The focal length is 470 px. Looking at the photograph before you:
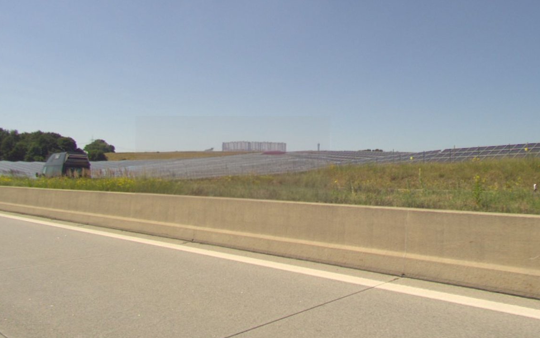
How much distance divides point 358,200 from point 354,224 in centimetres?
134

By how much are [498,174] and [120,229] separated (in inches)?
984

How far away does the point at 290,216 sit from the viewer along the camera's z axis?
26.1 ft

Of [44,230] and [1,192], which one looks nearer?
[44,230]

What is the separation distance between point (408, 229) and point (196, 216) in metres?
4.94

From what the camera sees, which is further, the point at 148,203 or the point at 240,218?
the point at 148,203

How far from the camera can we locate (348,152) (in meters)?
26.2

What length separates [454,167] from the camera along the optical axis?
107 ft

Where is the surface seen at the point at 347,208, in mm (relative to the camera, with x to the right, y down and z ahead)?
(1200, 581, 7163)

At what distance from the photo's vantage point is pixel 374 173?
3689 cm

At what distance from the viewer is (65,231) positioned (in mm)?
12238

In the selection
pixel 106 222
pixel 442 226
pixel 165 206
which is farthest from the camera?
pixel 106 222

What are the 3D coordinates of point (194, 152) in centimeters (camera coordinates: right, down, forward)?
(-518, -114, 3338)

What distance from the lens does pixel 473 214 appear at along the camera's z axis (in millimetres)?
5699

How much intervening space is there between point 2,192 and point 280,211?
50.3ft

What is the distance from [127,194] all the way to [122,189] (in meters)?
0.76

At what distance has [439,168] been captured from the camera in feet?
109

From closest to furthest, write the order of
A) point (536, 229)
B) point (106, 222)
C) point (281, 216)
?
point (536, 229)
point (281, 216)
point (106, 222)

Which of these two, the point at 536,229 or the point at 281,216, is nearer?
the point at 536,229

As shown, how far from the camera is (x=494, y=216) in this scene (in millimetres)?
5528

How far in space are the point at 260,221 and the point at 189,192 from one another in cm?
286

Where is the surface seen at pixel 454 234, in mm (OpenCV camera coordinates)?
(2367, 817, 5878)

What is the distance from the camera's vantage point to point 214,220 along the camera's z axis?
31.2 feet
